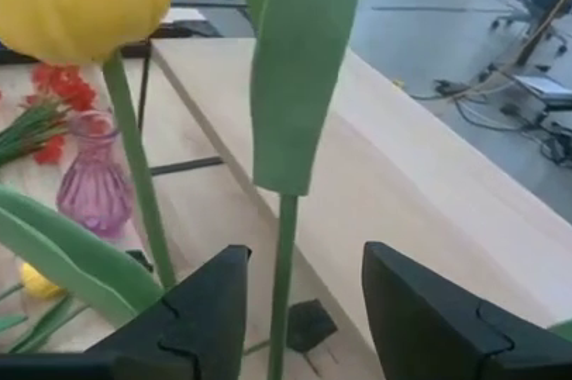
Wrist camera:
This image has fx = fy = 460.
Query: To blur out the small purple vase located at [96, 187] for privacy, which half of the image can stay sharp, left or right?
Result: right
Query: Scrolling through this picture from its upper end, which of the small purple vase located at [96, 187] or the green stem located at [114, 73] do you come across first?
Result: the green stem
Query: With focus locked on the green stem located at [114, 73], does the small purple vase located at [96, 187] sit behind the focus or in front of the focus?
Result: behind the focus
